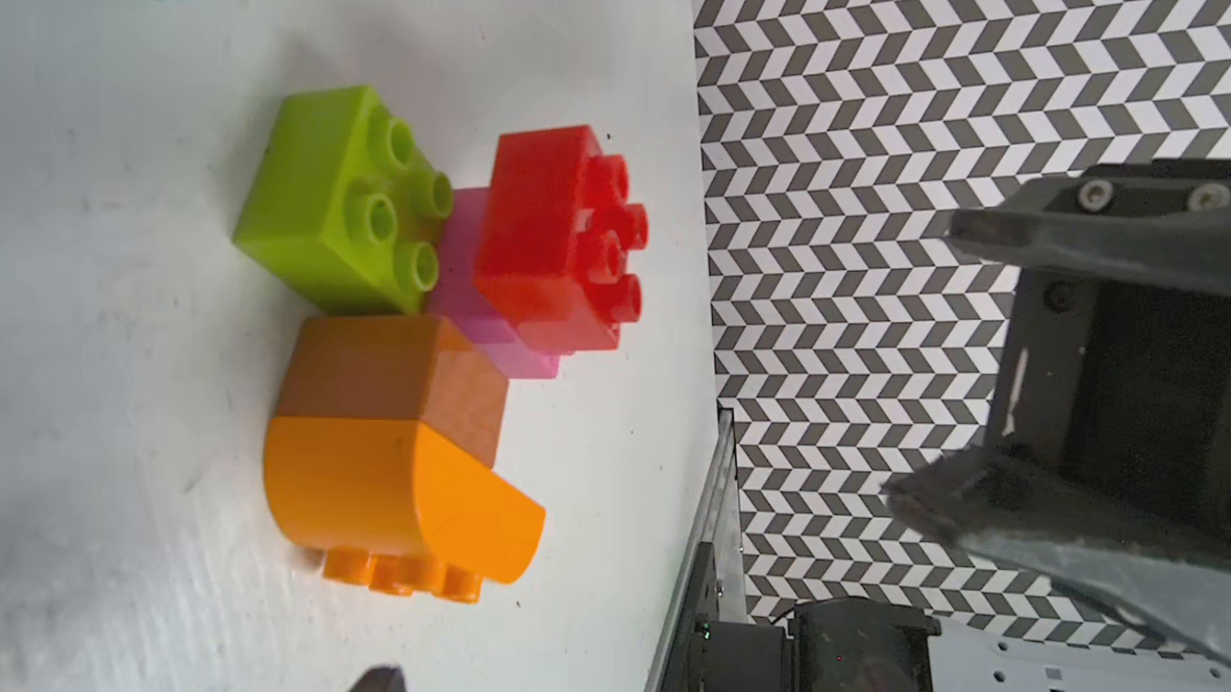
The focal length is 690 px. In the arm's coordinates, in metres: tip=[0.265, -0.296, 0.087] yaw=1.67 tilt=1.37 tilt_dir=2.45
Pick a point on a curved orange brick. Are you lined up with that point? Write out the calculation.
Curved orange brick: at (378, 494)
Spot straight below the gripper: (202, 650)
Offset right in the image ≈ 0.013 m
Offset up in the image ≈ 0.023 m
Image right, in the arm's axes = (cos(yaw), sin(yaw)) = (cos(1.67), sin(1.67)) = (-0.099, 0.995)
Image up, in the arm's axes = (-sin(yaw), cos(yaw)) = (-0.995, -0.099)
Move = offset right × image right + offset up × image up = 0.013 × (-0.099, 0.995) + 0.023 × (-0.995, -0.099) = (-0.024, 0.011) m
Goal = tip + move = (0.265, -0.296) + (-0.024, 0.011) = (0.241, -0.285) m
Distance to move = √((-0.024)² + 0.011²) = 0.026 m
Lined up (within 0.02 m)? 0.026 ≥ 0.02, so no
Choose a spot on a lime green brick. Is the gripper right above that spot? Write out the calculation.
Lime green brick: at (350, 199)
Spot straight below the gripper: (202, 650)
Offset right in the image ≈ -0.001 m
Offset up in the image ≈ 0.071 m
Image right, in the arm's axes = (cos(yaw), sin(yaw)) = (cos(1.67), sin(1.67)) = (-0.099, 0.995)
Image up, in the arm's axes = (-sin(yaw), cos(yaw)) = (-0.995, -0.099)
Move = offset right × image right + offset up × image up = -0.001 × (-0.099, 0.995) + 0.071 × (-0.995, -0.099) = (-0.071, -0.008) m
Goal = tip + move = (0.265, -0.296) + (-0.071, -0.008) = (0.194, -0.304) m
Distance to move = √((-0.071)² + (-0.008)²) = 0.071 m
Lined up (within 0.02 m)? 0.071 ≥ 0.02, so no
